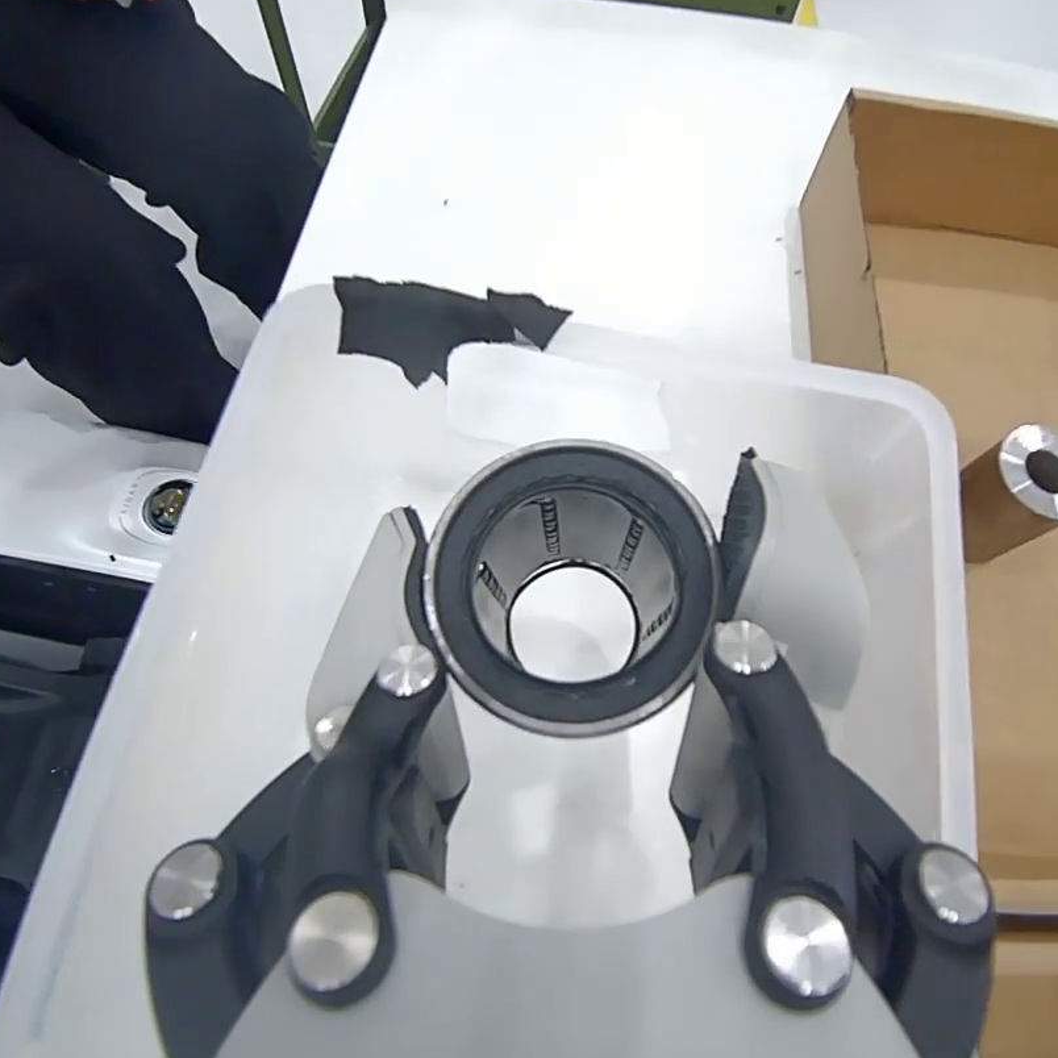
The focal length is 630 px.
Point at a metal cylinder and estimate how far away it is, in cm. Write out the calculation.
Location: (1027, 483)
Endpoints: (998, 443), (1040, 534)
Size in pixels = √((1040 - 998)² + (534 - 443)²) = 100 px
Physical size ≈ 3.6 cm
Depth = focal length · physical size / size in pixels = 630 · 3.6 / 100 = 22.7 cm
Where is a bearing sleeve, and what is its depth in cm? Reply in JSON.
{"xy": [574, 469], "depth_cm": 11.3}
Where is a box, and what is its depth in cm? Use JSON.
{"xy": [1012, 330], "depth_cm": 30.7}
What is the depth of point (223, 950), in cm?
6.1
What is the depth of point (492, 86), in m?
0.362
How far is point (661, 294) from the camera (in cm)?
30.8
